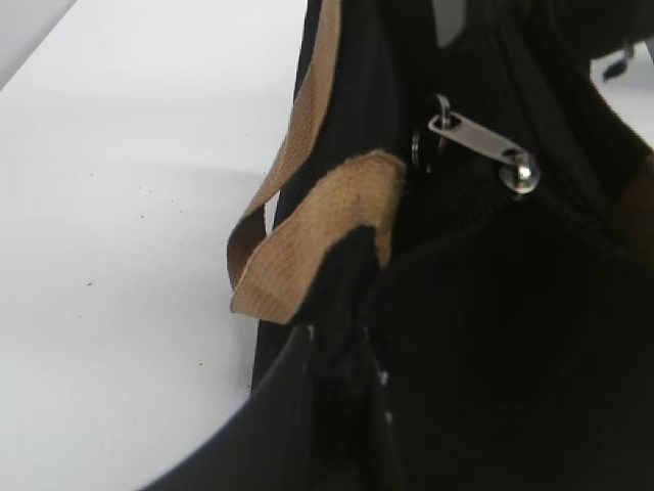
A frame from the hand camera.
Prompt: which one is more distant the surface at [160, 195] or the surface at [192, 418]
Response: the surface at [160, 195]

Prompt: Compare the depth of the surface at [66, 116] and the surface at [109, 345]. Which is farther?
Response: the surface at [66, 116]

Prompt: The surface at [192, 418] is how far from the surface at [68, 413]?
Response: roughly 2 inches

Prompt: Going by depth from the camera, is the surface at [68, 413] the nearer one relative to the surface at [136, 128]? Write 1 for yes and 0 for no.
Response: 1

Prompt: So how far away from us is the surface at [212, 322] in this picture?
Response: roughly 10 inches

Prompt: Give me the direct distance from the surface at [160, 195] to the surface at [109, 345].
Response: roughly 4 inches

